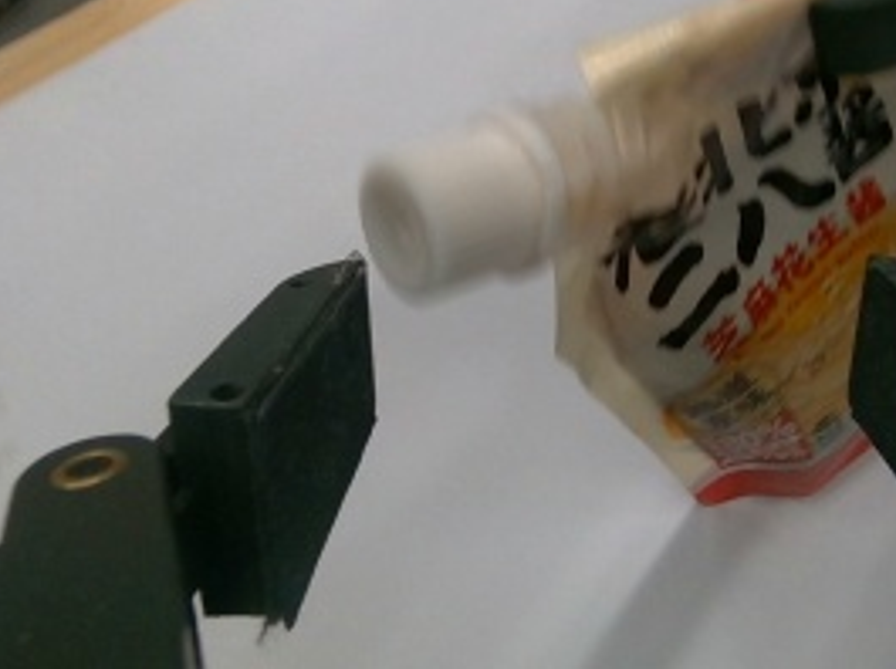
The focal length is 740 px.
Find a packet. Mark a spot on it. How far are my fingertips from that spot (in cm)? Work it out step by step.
Where the fingertips would meet: pixel (598, 312), depth ≈ 11.4 cm
Packet: pixel (701, 187), depth ≈ 11.6 cm
Forward = object depth - fingertip depth = 11.6 - 11.4 = 0.2 cm
Right of the fingertips ≈ 1.7 cm
Down from the fingertips ≈ -2.0 cm
Distance = √(forward² + right² + down²) = √(0.2² + 1.7² + (-2.0)²) = 2.6 cm
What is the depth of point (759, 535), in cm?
20.0
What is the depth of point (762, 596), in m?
0.191
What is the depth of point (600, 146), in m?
0.101
